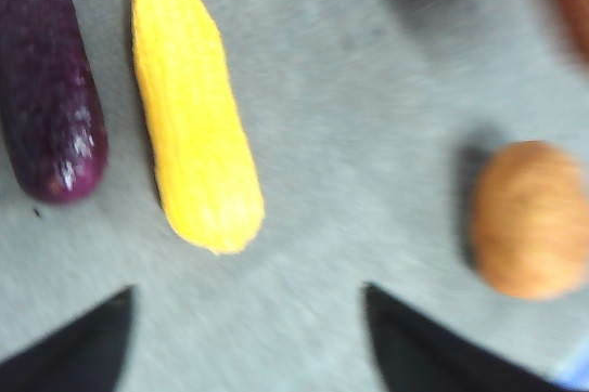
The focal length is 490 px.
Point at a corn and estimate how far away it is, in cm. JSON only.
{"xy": [195, 108], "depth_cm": 22.3}
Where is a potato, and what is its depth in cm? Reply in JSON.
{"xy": [530, 219], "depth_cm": 27.2}
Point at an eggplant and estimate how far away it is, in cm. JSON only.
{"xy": [41, 72], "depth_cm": 20.2}
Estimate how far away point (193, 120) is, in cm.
22.2
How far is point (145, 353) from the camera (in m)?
0.24
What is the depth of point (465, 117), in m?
0.32
